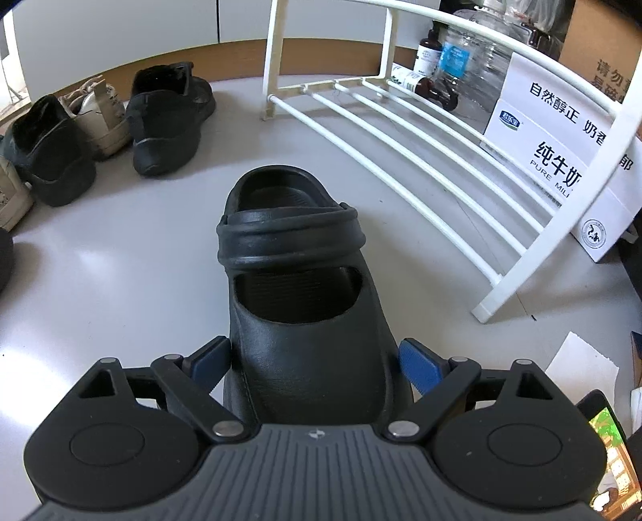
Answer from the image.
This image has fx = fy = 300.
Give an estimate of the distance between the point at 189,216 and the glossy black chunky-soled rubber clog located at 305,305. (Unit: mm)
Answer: 213 mm
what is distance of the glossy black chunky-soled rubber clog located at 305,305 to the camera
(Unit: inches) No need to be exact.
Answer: 5 in
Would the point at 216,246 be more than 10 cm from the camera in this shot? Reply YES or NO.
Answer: YES
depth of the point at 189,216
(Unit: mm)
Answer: 285 mm
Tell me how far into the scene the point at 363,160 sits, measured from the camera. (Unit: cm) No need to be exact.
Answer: 30 cm
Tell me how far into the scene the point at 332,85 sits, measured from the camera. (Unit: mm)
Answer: 434 mm
